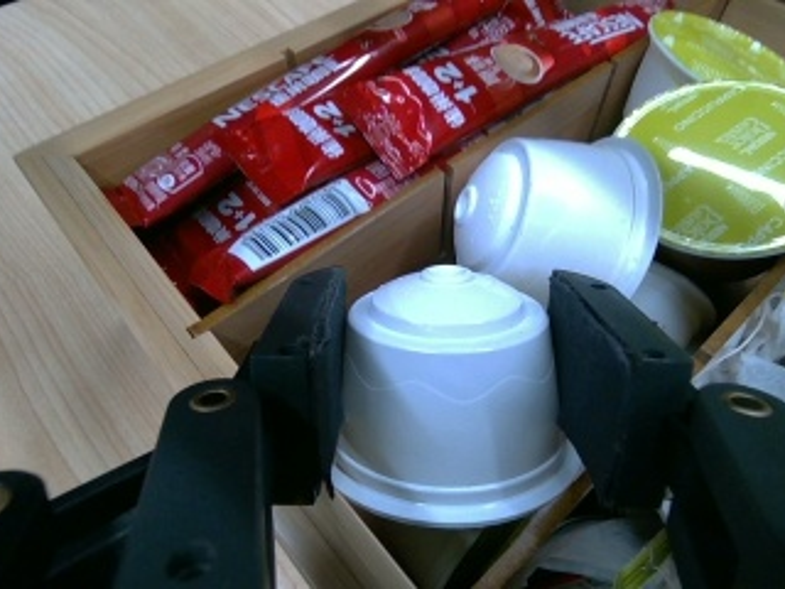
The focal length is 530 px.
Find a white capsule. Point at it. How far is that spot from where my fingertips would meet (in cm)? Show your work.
Where the fingertips would meet: at (445, 335), depth ≈ 11.2 cm
White capsule: at (450, 415), depth ≈ 7.6 cm
Ahead = object depth - fingertip depth = 7.6 - 11.2 = -3.6 cm
Right of the fingertips ≈ -0.2 cm
Down from the fingertips ≈ 0.9 cm
Total distance = √(ahead² + right² + down²) = √((-3.6)² + (-0.2)² + 0.9²) = 3.7 cm
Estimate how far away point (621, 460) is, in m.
0.067
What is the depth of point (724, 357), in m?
0.110
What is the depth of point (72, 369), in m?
0.184
